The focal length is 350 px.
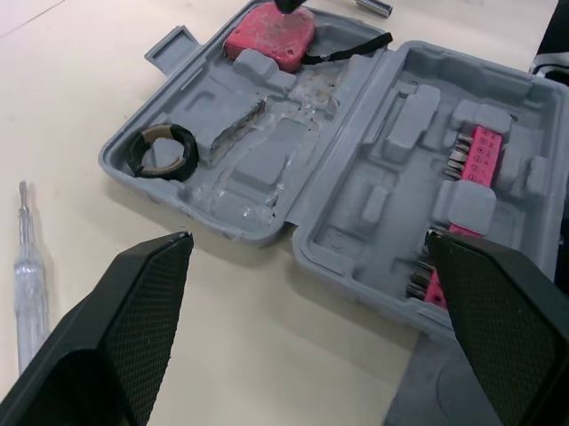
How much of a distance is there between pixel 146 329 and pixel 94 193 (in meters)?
0.169

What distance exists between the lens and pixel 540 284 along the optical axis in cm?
6.5

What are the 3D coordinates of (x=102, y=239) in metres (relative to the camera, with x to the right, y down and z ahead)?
(-0.101, 0.013, 0.194)

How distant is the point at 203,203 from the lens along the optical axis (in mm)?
198

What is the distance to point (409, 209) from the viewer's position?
0.191 meters

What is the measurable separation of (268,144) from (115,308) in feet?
0.551

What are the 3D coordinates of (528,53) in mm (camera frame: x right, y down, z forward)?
(196, -130, 272)

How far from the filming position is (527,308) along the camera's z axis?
6.2 centimetres

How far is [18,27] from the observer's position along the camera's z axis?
12.12 inches

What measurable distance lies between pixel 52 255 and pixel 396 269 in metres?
0.184

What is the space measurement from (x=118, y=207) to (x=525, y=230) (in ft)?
0.744

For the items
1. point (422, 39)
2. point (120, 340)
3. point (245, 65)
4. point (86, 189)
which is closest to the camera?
point (120, 340)

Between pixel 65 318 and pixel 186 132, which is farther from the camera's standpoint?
pixel 186 132

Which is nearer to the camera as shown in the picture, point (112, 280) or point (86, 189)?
point (112, 280)

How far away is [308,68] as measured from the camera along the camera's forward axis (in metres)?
0.256

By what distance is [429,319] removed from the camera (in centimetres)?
14.9

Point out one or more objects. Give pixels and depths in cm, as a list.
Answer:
- tape measure (270,39): 26.2 cm

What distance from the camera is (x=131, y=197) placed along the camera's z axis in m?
0.207
